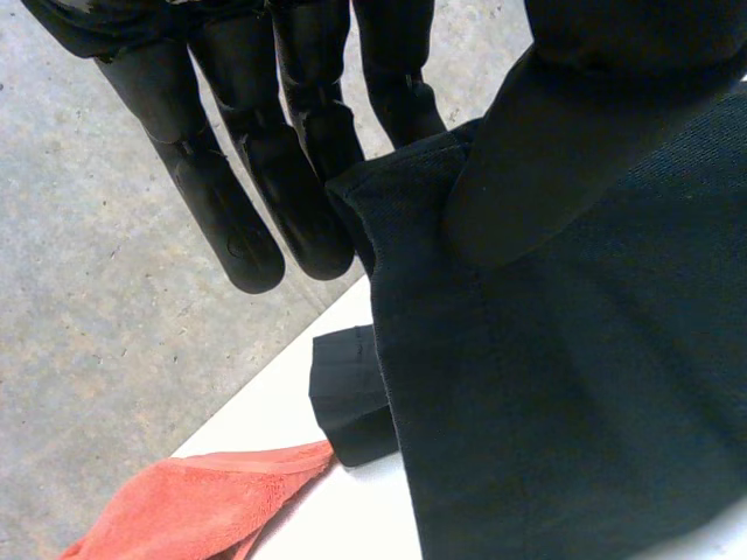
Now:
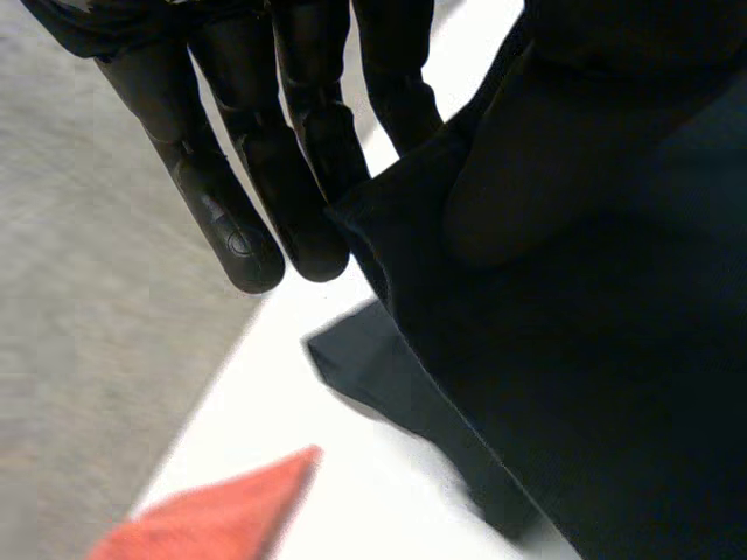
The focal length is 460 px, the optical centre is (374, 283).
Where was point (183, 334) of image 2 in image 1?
[248, 322]
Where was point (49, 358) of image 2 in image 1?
[136, 311]
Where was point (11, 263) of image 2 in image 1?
[133, 224]
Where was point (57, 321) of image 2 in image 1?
[152, 282]
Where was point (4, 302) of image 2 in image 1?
[117, 255]
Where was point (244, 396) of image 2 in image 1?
[288, 388]
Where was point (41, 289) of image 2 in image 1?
[148, 252]
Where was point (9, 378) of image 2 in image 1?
[102, 318]
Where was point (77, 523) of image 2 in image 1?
[114, 460]
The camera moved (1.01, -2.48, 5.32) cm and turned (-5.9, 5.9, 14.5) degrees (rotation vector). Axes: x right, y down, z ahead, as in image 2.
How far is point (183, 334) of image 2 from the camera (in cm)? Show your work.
Same point in image 1: (248, 322)
Lens distortion: small
With the camera's turn undone = (248, 322) rotated by (5.9, -5.9, -14.5) degrees = (205, 313)
Disparity in x = 205 - 183 = 22 px
Pixels from centre = 205 - 374 = -169 px
Depth = (focal length * move right - pixels from centre * move ahead) / disparity = (460 * 1.01 - (-169) * 5.32) / 22 = (464.6 - (-899.08)) / 22 = 1363.68 / 22 = 62.0 cm
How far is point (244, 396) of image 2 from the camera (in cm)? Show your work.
Same point in image 1: (288, 388)
Lens distortion: small
With the camera's turn undone = (288, 388) rotated by (5.9, -5.9, -14.5) degrees = (264, 365)
Disparity in y = 365 - 396 = -31 px
Pixels from centre = 365 - 283 = 82 px
Depth = (focal length * move down - pixels from centre * move ahead) / disparity = (460 * (-2.48) - 82 * 5.32) / (-31) = (-1140.8 - 436.24) / (-31) = -1577.04 / (-31) = 50.9 cm
